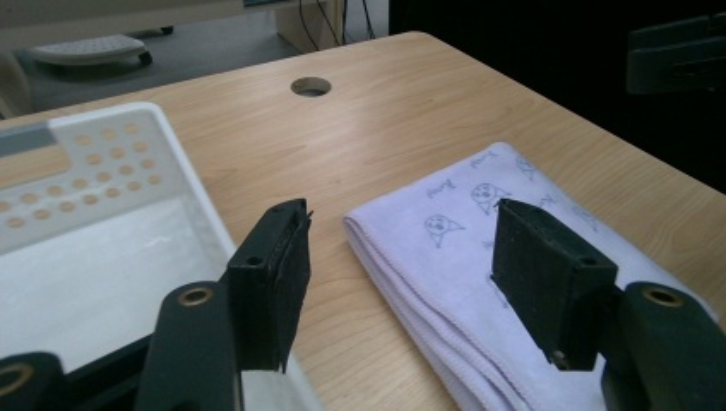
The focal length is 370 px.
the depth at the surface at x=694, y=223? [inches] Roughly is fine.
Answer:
13 inches, roughly.
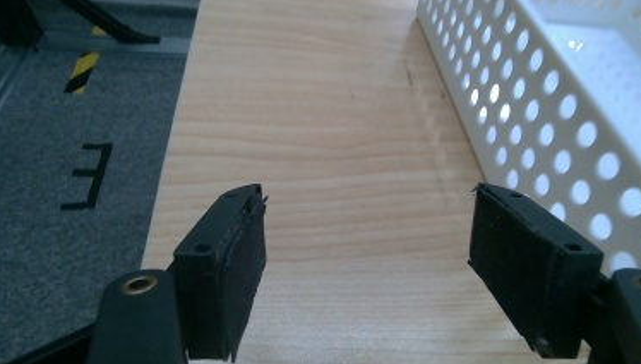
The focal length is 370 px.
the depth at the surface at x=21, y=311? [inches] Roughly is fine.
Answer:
29 inches, roughly.
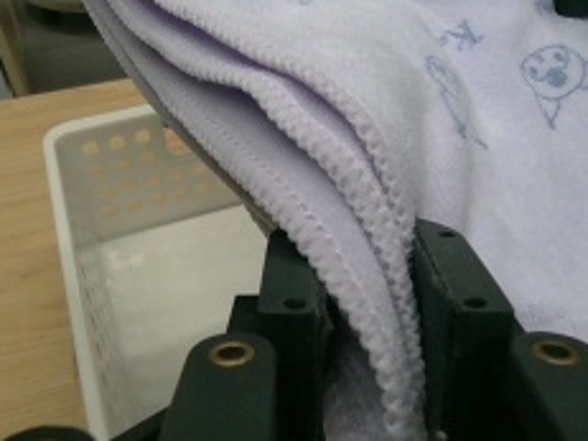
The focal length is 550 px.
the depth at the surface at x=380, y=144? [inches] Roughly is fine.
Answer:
4 inches, roughly.
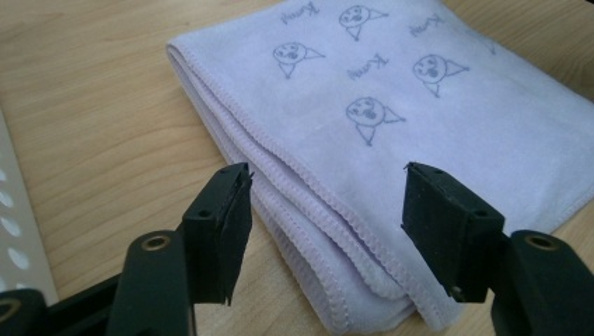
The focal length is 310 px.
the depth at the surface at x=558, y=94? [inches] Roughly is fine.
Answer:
6 inches, roughly.
